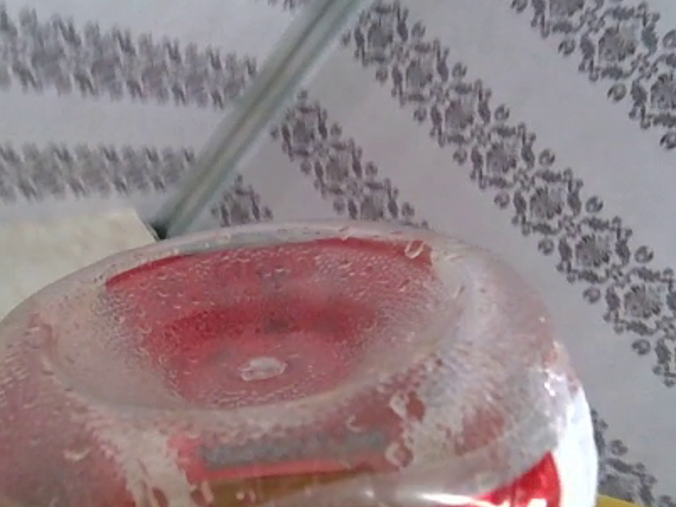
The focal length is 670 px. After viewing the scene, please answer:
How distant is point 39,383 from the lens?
6.9 centimetres

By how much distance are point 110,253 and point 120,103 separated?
0.577 feet

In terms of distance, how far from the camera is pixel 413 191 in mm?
693

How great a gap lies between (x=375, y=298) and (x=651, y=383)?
23.31 inches

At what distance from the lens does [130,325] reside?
8.5 cm

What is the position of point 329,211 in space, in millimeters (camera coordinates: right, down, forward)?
(-10, -47, 745)

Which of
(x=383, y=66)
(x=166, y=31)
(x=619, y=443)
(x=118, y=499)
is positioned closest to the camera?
(x=118, y=499)

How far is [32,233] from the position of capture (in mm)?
653

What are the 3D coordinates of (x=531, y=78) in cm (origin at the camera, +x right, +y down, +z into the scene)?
(17.5, -15.9, 62.2)

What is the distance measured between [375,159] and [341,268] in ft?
2.045

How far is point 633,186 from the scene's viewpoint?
0.592 m

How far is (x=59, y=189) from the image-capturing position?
2.152ft

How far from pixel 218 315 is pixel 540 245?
1.920 ft

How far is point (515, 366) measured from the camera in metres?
0.072

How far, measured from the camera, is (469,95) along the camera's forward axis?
2.135 ft

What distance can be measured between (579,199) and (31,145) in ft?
1.630

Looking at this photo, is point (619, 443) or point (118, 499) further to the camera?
point (619, 443)

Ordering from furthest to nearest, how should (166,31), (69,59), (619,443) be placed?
(619,443)
(166,31)
(69,59)

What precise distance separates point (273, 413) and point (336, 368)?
1.3 cm

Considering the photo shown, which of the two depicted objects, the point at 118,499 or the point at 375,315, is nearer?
the point at 118,499

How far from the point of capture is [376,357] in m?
0.074

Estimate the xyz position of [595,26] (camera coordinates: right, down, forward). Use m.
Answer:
(0.220, -0.195, 0.590)

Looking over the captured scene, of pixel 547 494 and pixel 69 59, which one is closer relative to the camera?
pixel 547 494
